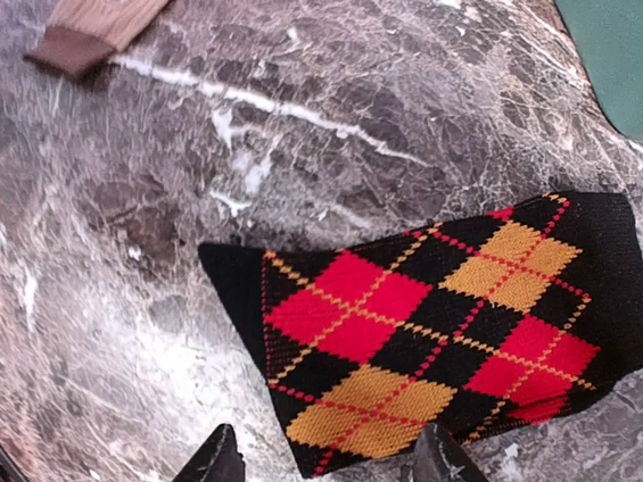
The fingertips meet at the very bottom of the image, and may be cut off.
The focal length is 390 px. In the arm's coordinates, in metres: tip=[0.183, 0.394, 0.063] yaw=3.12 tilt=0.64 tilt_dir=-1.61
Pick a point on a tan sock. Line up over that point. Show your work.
Tan sock: pixel (88, 31)
Where the gripper would land: (327, 443)
Gap right in the picture ≈ -0.129 m
Gap up in the picture ≈ 0.193 m
Picture right, in the arm's axes = (cos(yaw), sin(yaw)) = (cos(3.12), sin(3.12)) = (-1.000, 0.022)
Picture up, in the arm's axes = (-sin(yaw), cos(yaw)) = (-0.022, -1.000)
Move = gap right × picture right + gap up × picture up = -0.129 × (-1.000, 0.022) + 0.193 × (-0.022, -1.000) = (0.125, -0.196) m
Goal = tip + move = (0.183, 0.394) + (0.125, -0.196) = (0.308, 0.198) m
Length of the move = √(0.125² + (-0.196)²) = 0.232 m
Lined up already (within 0.02 m)? 0.232 ≥ 0.02, so no
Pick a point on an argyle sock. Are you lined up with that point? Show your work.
Argyle sock: pixel (494, 323)
Where the gripper would land: (327, 443)
Gap right in the picture ≈ 0.062 m
Gap up in the picture ≈ 0.039 m
Picture right, in the arm's axes = (cos(yaw), sin(yaw)) = (cos(3.12), sin(3.12)) = (-1.000, 0.022)
Picture up, in the arm's axes = (-sin(yaw), cos(yaw)) = (-0.022, -1.000)
Move = gap right × picture right + gap up × picture up = 0.062 × (-1.000, 0.022) + 0.039 × (-0.022, -1.000) = (-0.063, -0.038) m
Goal = tip + move = (0.183, 0.394) + (-0.063, -0.038) = (0.120, 0.356) m
Length of the move = √((-0.063)² + (-0.038)²) = 0.074 m
Lined up (within 0.02 m)? 0.074 ≥ 0.02, so no
